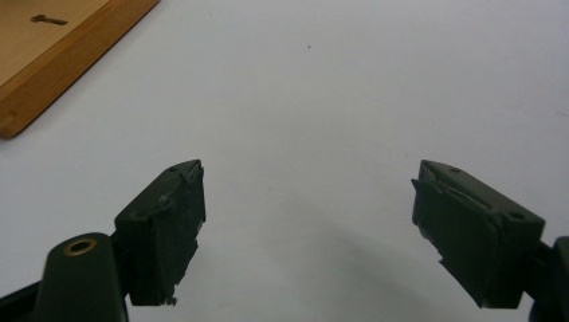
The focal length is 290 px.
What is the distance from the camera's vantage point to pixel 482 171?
0.487 feet

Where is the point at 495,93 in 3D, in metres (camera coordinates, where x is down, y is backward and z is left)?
(-0.042, -0.180, -0.132)

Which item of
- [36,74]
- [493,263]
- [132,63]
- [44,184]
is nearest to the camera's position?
[493,263]

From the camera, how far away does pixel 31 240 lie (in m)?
0.133

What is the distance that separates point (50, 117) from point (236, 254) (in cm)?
14.9

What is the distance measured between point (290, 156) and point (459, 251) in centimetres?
9.6

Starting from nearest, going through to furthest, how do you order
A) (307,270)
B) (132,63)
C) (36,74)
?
1. (307,270)
2. (36,74)
3. (132,63)

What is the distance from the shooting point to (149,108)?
0.179 meters

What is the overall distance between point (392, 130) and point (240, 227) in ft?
0.323

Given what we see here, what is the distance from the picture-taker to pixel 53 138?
0.168 metres

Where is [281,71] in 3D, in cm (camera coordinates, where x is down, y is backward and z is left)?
(-6.0, -19.5, 0.2)

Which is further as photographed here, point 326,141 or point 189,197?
point 326,141

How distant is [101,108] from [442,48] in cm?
23.3

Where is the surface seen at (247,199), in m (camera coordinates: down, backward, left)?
(0.019, -0.142, 0.018)

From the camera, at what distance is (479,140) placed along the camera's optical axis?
160 mm

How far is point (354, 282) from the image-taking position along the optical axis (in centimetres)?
11.9

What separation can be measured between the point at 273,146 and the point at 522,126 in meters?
0.143

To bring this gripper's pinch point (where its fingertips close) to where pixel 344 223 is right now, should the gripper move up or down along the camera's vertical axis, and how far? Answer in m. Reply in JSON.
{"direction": "down", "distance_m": 0.022}

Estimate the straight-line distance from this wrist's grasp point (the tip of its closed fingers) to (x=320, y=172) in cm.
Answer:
3.8

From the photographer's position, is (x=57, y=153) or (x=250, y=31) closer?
(x=57, y=153)

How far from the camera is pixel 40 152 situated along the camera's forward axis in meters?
0.162

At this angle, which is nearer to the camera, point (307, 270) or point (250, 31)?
point (307, 270)

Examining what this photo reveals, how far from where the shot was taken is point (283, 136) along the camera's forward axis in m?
0.163

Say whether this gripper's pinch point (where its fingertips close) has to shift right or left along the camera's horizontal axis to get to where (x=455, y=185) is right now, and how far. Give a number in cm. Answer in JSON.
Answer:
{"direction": "right", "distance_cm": 3.6}

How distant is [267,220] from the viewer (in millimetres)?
135

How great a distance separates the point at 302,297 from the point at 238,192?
0.056 m

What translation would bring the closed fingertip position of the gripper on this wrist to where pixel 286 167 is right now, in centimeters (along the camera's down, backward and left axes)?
(-0.3, -3.9, 0.8)
